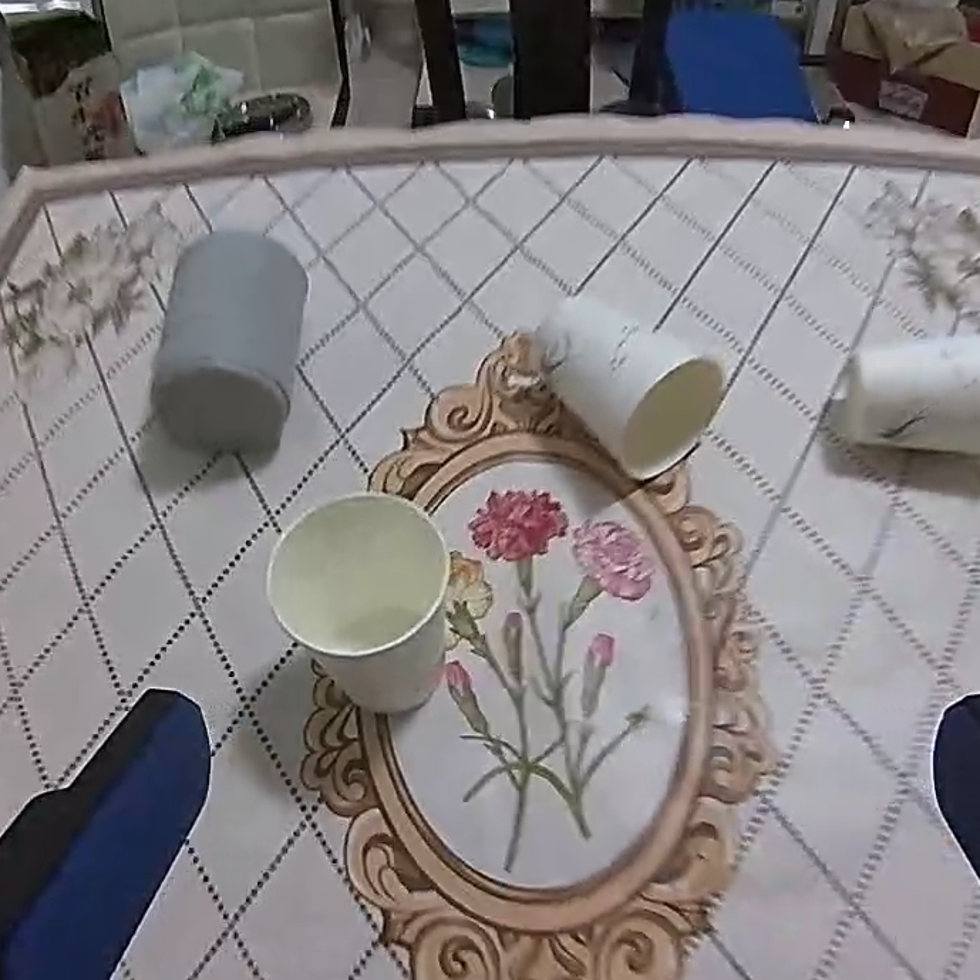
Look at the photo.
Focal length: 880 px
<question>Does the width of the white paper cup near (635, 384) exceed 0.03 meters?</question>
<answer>Yep.</answer>
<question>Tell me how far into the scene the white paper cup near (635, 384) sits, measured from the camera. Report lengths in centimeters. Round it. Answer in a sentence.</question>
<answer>The range from the camera to the white paper cup near (635, 384) is 43 centimeters.</answer>
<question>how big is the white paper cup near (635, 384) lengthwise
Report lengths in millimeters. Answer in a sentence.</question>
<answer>A ruler laid along the white paper cup near (635, 384) would read about 98 millimeters.</answer>
